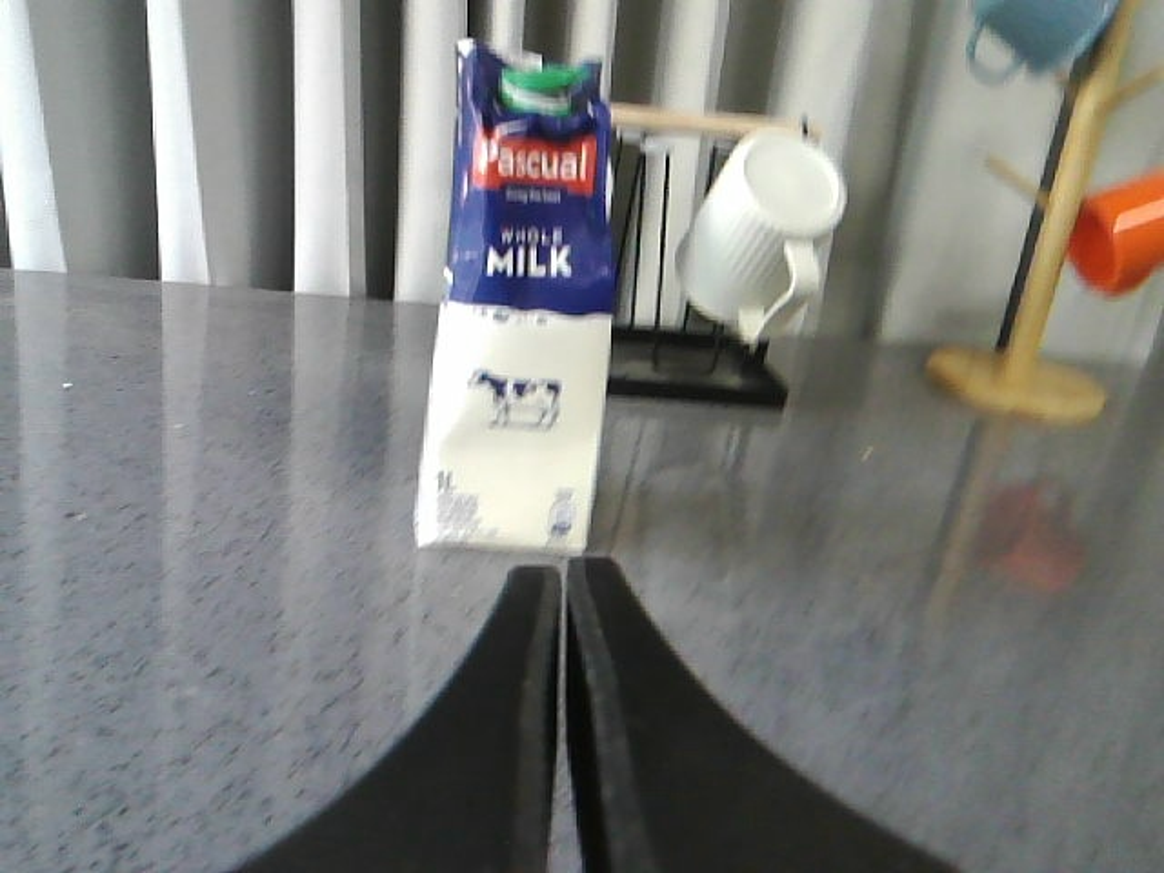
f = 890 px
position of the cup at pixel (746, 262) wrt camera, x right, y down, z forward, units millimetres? (101, -83, 551)
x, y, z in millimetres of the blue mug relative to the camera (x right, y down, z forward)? (313, -243, 605)
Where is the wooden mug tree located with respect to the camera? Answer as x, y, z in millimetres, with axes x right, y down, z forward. (329, -12, 695)
